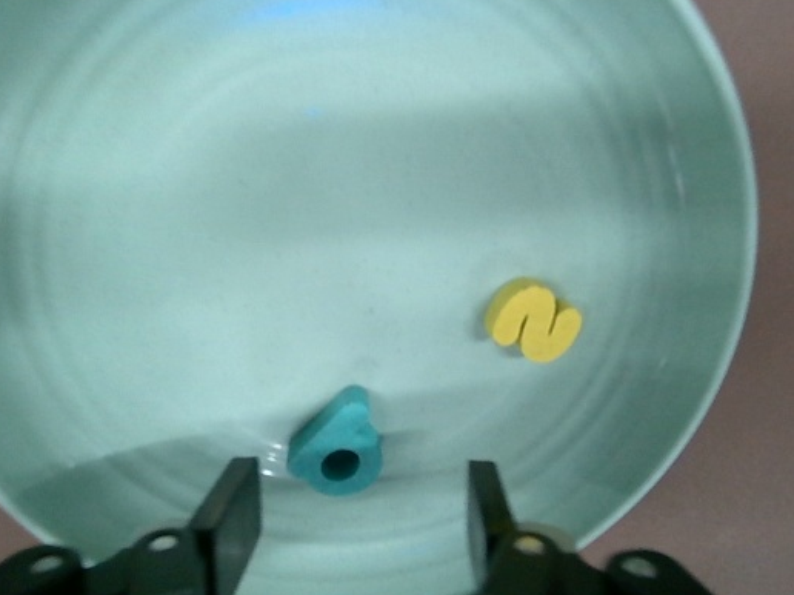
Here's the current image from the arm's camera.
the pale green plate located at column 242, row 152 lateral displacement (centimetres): left 2.9
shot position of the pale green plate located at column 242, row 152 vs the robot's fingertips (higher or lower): higher
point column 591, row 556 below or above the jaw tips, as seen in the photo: below
